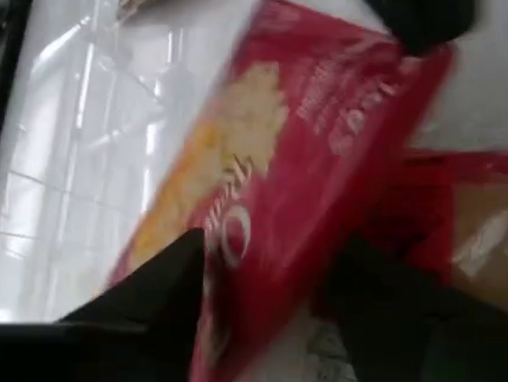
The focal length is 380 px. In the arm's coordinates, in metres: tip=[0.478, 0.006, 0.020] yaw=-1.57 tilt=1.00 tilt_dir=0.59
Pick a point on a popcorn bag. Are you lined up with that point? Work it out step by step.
Popcorn bag: pixel (303, 166)
Where the gripper would land if lowered vertically: (270, 247)
Offset right in the picture ≈ 0.025 m
Offset up in the picture ≈ 0.011 m
Picture right, in the arm's axes = (cos(yaw), sin(yaw)) = (cos(-1.57), sin(-1.57)) = (0.001, -1.000)
Picture up, in the arm's axes = (-sin(yaw), cos(yaw)) = (1.000, 0.001)
Move = offset right × picture right + offset up × picture up = 0.025 × (0.001, -1.000) + 0.011 × (1.000, 0.001) = (0.011, -0.025) m
New position = tip + move = (0.478, 0.006) + (0.011, -0.025) = (0.489, -0.019) m
Length of the move = √(0.011² + (-0.025)²) = 0.027 m
Lined up (within 0.02 m)? 0.027 ≥ 0.02, so no
